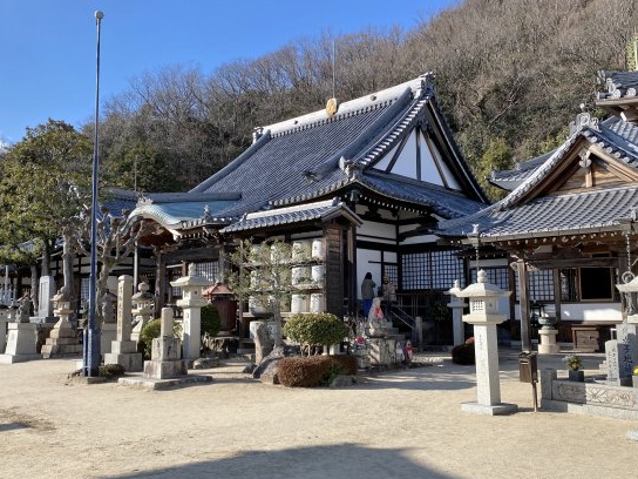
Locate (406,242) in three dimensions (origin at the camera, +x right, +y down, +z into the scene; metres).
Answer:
(2.98, 0.10, 19.03)

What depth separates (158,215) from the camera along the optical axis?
17.8 meters

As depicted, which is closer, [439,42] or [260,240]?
[260,240]

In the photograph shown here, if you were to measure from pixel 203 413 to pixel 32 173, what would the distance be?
12635 millimetres

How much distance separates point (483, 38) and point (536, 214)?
115ft

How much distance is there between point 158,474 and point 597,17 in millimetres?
43667

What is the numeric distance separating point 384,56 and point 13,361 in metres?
40.8

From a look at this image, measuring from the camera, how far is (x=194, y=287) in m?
12.9

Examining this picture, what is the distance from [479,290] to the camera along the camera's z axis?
8.27m

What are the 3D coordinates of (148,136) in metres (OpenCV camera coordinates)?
(-14.50, -8.72, 47.98)

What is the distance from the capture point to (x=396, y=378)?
461 inches

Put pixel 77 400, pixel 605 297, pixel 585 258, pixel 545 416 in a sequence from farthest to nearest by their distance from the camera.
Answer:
pixel 605 297 > pixel 585 258 > pixel 77 400 > pixel 545 416

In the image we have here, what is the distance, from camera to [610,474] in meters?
5.09

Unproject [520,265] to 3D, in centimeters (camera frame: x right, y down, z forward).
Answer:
(440, 58, 1217)

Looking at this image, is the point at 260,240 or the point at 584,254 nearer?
the point at 584,254

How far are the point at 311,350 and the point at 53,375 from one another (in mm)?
6464

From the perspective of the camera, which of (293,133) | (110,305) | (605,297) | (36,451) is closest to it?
(36,451)

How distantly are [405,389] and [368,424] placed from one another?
2.89m

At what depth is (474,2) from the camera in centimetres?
5505

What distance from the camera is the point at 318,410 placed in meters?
8.56

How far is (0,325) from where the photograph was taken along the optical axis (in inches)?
766

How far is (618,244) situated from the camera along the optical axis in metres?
13.0

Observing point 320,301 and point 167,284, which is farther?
point 167,284
